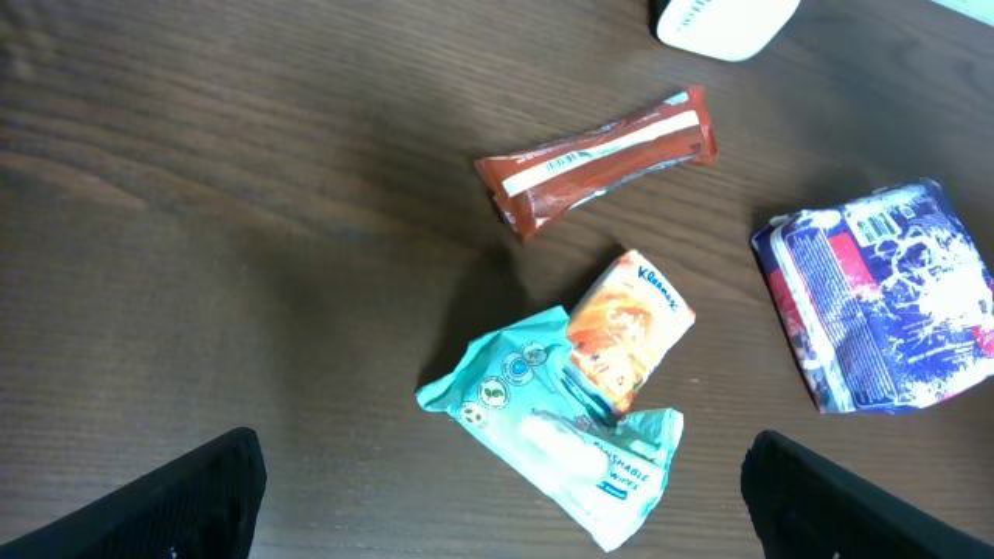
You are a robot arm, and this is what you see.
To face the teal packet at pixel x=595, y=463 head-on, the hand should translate 40 millimeters right and 90 millimeters down.
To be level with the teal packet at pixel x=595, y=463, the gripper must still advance 86 millimeters.
